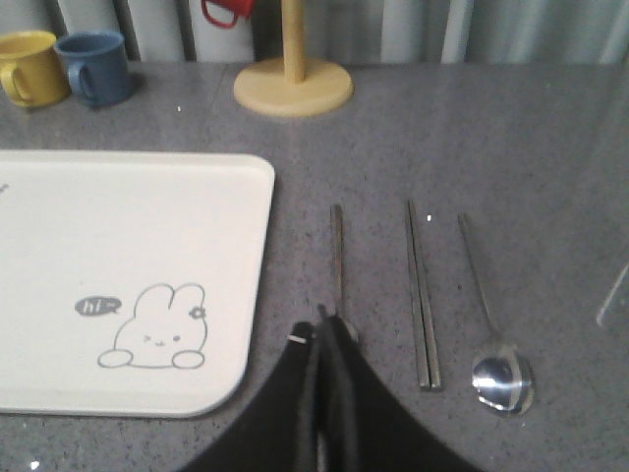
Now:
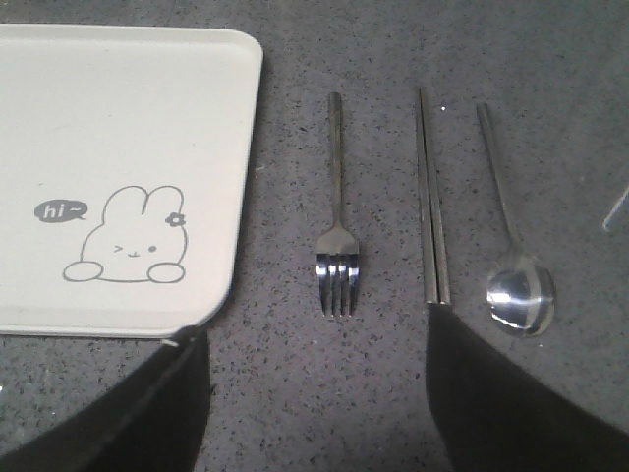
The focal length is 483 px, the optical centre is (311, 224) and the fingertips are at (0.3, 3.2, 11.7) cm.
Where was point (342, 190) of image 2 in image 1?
[343, 287]
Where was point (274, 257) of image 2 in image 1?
[283, 345]
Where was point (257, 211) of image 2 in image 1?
[269, 305]
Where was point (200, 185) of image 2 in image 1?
[219, 283]
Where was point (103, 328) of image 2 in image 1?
[131, 409]
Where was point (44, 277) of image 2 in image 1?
[81, 364]
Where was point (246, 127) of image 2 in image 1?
[260, 235]
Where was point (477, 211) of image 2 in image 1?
[461, 305]
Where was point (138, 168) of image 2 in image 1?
[166, 269]
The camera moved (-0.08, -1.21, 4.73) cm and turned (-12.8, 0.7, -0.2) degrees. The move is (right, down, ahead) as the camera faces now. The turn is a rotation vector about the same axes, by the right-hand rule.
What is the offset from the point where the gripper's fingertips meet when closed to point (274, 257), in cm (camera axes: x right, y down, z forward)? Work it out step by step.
In image 1: (283, 345)
Lens distortion: small
Corrected for the turn = (283, 345) rotated by (12.8, -0.7, 0.2) degrees = (278, 235)
Parallax in y = 235 − 257 = -22 px
Pixels from centre = 235 − 224 = 11 px
Depth = (focal length × move down − pixels from centre × move ahead) / parallax = (483 × (-1.21) − 11 × 4.73) / (-22) = (-584.43 − 52.03) / (-22) = -636.46 / (-22) = 28.9 cm
Right of the camera = (x − centre x) × depth / focal length = (274 − 311) × 28.9 / 483 = -2.2 cm
Down from the camera = (y − centre y) × depth / focal length = (257 − 224) × 28.9 / 483 = 2.0 cm
From the fingertips = (right, down, depth) − fingertips = (-2.2, 2.0, 28.9) − (0.3, 3.2, 11.7) = (-2.5, -1.2, 17.2) cm
Would the fingertips close on that exact spot? no
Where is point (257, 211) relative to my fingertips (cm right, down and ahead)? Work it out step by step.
In image 1: (269, 305)
Lens distortion: small
Corrected for the turn = (269, 305) rotated by (12.8, -0.7, 0.2) degrees = (263, 196)
Parallax in y = 196 − 211 = -15 px
Pixels from centre = 196 − 224 = -28 px
Depth = (focal length × move down − pixels from centre × move ahead) / parallax = (483 × (-1.21) − (-28) × 4.73) / (-15) = (-584.43 − (-132.44)) / (-15) = -451.99 / (-15) = 30.1 cm
Right of the camera = (x − centre x) × depth / focal length = (257 − 311) × 30.1 / 483 = -3.4 cm
Down from the camera = (y − centre y) × depth / focal length = (211 − 224) × 30.1 / 483 = -0.8 cm
From the fingertips = (right, down, depth) − fingertips = (-3.4, -0.8, 30.1) − (0.3, 3.2, 11.7) = (-3.7, -4.0, 18.4) cm
Would the fingertips close on that exact spot? no
